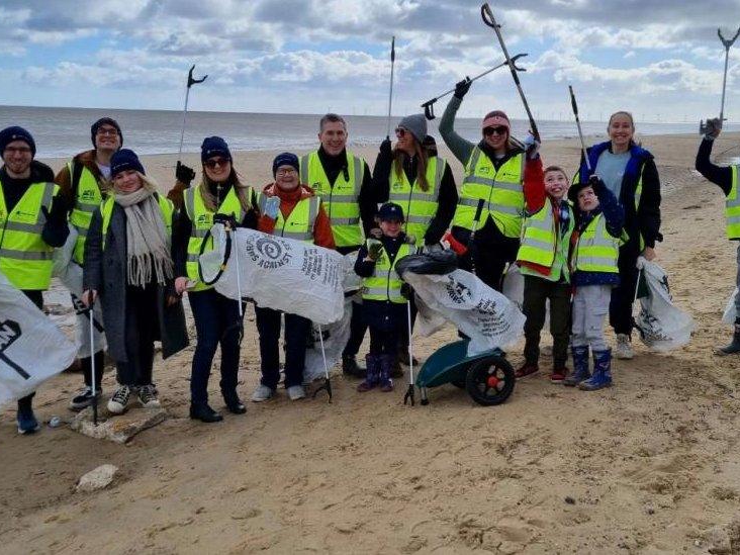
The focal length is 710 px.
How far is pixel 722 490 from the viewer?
3.86m

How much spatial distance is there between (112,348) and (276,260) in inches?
55.3

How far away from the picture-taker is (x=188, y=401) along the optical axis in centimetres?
603

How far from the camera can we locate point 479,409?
5.14m

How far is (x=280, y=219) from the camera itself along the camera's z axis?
552 centimetres

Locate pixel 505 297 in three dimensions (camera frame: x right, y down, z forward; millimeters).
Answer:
(1066, 158, 5563)

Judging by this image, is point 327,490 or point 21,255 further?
point 21,255

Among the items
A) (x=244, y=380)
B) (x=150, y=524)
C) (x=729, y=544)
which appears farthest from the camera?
(x=244, y=380)

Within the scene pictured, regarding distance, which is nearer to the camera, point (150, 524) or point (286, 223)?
point (150, 524)

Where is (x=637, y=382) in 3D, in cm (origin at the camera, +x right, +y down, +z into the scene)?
(212, 83, 562)

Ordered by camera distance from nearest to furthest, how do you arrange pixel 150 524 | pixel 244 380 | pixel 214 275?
pixel 150 524
pixel 214 275
pixel 244 380

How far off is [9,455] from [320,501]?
2.58 metres

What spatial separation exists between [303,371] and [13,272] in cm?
234

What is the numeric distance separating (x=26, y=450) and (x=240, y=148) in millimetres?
44306

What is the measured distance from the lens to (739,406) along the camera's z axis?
5047 millimetres

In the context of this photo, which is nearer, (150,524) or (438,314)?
(150,524)

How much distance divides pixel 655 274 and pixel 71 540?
16.0 feet

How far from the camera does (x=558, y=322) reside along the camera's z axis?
18.7ft

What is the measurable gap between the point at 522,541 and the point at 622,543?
476mm

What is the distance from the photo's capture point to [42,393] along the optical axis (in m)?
6.38

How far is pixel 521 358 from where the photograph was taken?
21.4 ft

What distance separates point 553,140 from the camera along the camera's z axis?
61.2 m

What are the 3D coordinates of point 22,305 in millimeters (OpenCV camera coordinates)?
(-2513, 205, 5137)
